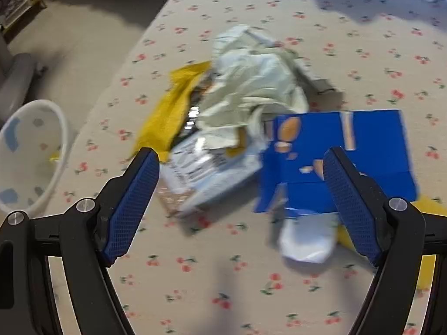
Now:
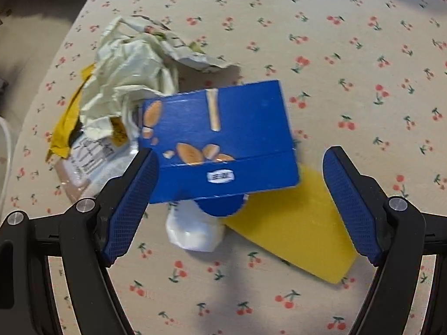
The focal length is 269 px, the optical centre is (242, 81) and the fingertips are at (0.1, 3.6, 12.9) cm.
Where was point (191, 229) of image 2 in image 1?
[309, 242]
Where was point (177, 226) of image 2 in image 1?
[294, 239]
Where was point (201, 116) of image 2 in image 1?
[336, 136]
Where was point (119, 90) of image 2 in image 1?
[249, 101]
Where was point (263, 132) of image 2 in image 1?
[391, 155]
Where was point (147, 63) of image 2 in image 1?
[283, 78]
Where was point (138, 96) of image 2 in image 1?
[269, 109]
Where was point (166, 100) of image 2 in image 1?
[302, 117]
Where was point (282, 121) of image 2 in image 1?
[403, 147]
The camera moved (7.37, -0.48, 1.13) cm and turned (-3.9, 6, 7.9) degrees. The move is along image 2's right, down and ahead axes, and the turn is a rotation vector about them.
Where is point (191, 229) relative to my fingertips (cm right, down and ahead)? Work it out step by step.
Same point in image 1: (309, 242)
Lens distortion: too large to triangulate
Depth by eye ~ 15.0 cm
Right of the camera ~ -3.2 cm
Down from the camera ~ 9.4 cm
From the fingertips = (right, down, depth) - fingertips = (-3.2, 9.4, 15.0) - (0.1, 3.6, 12.9) = (-3.3, 5.8, 2.1) cm
Between the fingers? no
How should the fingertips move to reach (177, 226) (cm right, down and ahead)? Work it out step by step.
Same point in image 1: (294, 239)
Lens distortion: too large to triangulate
Depth by eye ~ 15.2 cm
Right of the camera ~ -4.2 cm
Down from the camera ~ 9.4 cm
From the fingertips = (right, down, depth) - fingertips = (-4.2, 9.4, 15.2) - (0.1, 3.6, 12.9) = (-4.3, 5.8, 2.3) cm
Between the fingers? no
